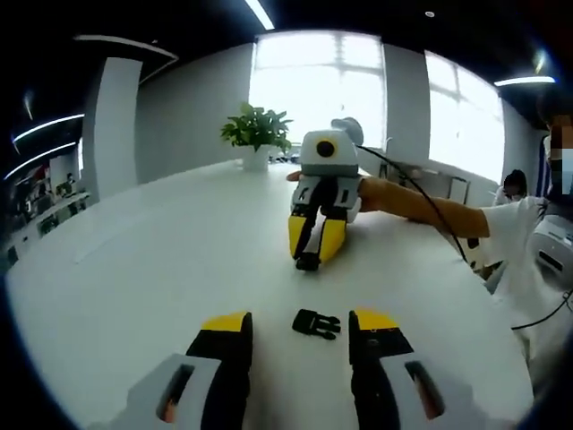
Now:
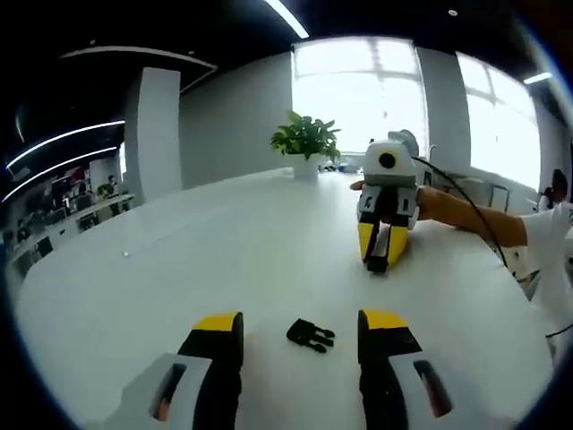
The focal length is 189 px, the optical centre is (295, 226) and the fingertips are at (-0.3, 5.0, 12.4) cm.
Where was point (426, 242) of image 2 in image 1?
[372, 234]
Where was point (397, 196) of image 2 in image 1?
[336, 187]
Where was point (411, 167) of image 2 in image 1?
[353, 155]
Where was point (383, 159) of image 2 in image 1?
[321, 147]
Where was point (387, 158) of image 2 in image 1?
[325, 146]
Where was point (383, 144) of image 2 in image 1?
[322, 132]
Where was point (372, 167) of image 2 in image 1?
[309, 157]
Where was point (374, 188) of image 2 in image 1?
[312, 179]
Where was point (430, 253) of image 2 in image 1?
[377, 246]
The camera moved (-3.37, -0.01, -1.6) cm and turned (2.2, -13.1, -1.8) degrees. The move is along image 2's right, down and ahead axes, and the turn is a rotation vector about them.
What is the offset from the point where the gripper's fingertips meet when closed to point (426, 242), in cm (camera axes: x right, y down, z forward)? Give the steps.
In image 1: (372, 234)
Lens distortion: too large to triangulate
Depth ≈ 24.1 cm
Right of the camera ≈ 20.3 cm
Down from the camera ≈ 2.5 cm
From the fingertips = (right, down, depth) − fingertips = (20.3, 2.5, 24.1) − (-0.3, 5.0, 12.4) = (20.6, -2.5, 11.7) cm
Would the fingertips close on that exact spot? no
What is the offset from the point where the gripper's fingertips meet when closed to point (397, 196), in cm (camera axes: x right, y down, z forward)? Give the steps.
In image 1: (336, 187)
Lens distortion: too large to triangulate
Depth ≈ 23.8 cm
Right of the camera ≈ 14.4 cm
Down from the camera ≈ -4.2 cm
From the fingertips = (right, down, depth) − fingertips = (14.4, -4.2, 23.8) − (-0.3, 5.0, 12.4) = (14.7, -9.2, 11.4) cm
Would the fingertips close on that exact spot? no
